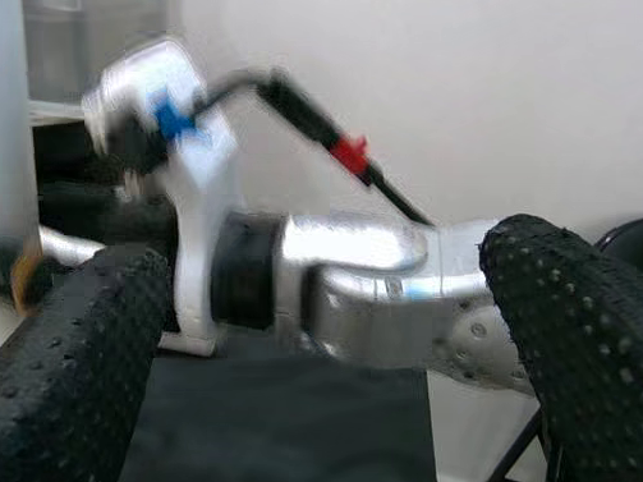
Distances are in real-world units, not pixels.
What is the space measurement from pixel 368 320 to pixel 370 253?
27 mm

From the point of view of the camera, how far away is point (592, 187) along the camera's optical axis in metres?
0.854

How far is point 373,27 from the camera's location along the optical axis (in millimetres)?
785

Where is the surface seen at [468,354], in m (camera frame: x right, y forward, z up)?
(0.060, 0.221, -0.047)

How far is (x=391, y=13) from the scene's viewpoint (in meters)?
0.776

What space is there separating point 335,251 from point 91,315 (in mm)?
149

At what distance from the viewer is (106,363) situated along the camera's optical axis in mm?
69

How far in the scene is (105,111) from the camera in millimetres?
179

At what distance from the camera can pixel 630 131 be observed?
0.833 metres

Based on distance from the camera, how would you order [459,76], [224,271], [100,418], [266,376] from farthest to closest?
[459,76], [266,376], [224,271], [100,418]

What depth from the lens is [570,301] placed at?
0.257 ft

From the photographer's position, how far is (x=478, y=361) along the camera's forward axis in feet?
0.725

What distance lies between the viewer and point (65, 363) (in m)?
0.061

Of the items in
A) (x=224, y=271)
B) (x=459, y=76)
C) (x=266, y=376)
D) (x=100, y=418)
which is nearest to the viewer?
(x=100, y=418)

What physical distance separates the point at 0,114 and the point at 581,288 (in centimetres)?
23.8

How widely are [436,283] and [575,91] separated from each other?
0.741 m

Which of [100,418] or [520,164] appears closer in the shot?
[100,418]

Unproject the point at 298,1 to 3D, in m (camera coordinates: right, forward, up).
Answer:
(-0.036, 0.780, 0.370)

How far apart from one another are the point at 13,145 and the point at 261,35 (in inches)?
25.01

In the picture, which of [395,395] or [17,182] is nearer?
[17,182]

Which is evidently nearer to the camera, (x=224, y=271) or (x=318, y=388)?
(x=224, y=271)

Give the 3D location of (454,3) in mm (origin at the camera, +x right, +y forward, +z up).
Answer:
(199, 769, 358)

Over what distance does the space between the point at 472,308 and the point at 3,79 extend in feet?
0.730
